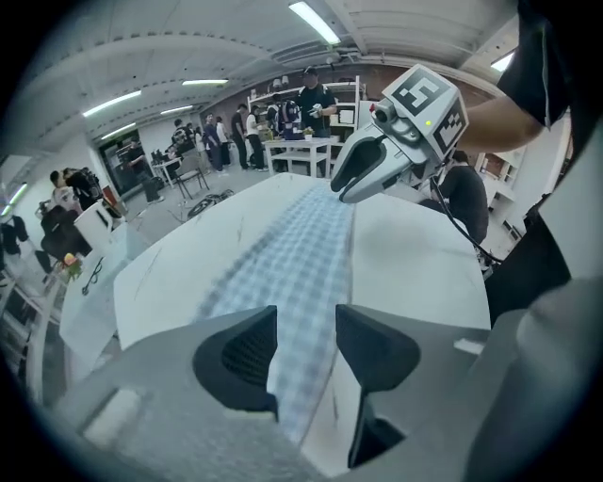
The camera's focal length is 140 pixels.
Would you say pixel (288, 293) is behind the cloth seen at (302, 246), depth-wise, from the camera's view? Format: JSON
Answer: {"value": false}
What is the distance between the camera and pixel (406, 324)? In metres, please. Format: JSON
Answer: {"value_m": 0.046}
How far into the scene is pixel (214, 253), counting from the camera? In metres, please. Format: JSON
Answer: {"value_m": 0.254}
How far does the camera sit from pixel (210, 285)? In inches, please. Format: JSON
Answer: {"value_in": 7.9}
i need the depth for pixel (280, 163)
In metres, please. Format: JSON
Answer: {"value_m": 3.117}
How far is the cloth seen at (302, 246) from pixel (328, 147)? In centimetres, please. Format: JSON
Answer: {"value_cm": 199.4}
